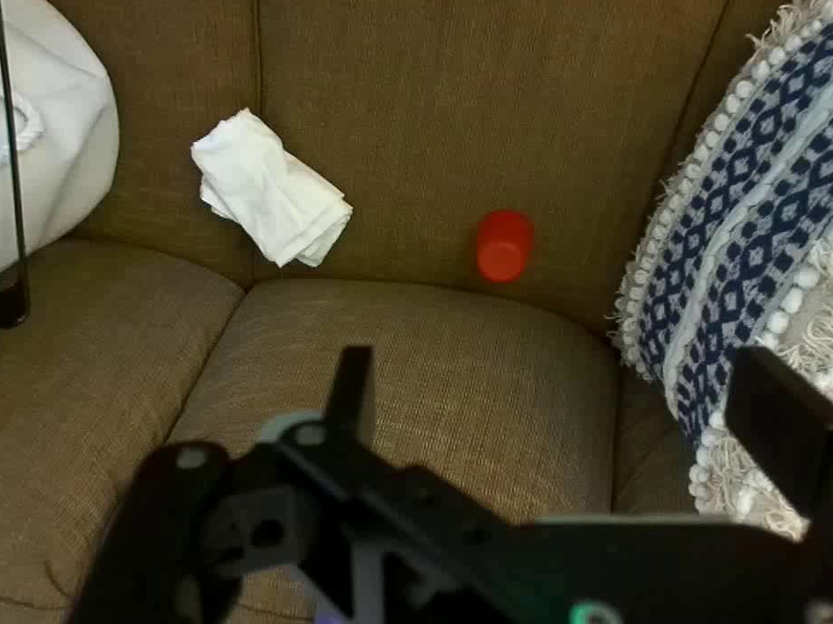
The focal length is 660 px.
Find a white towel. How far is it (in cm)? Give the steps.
Pixel: (261, 189)
Edge pixels: (205, 137), (329, 249)
Size in the image = √((329 - 205)² + (249 - 137)²) = 167 px
True size ≈ 21.1 cm
Distance = focal length × true size / size in the image = 660 × 21.1 / 167 = 83.4 cm
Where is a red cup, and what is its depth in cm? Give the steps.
Pixel: (505, 234)
Edge pixels: (477, 244), (530, 247)
Size in the image = √((530 - 477)² + (247 - 244)²) = 53 px
True size ≈ 6.4 cm
Distance = focal length × true size / size in the image = 660 × 6.4 / 53 = 79.7 cm
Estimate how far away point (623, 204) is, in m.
0.819
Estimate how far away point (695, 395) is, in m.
0.610
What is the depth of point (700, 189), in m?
0.692
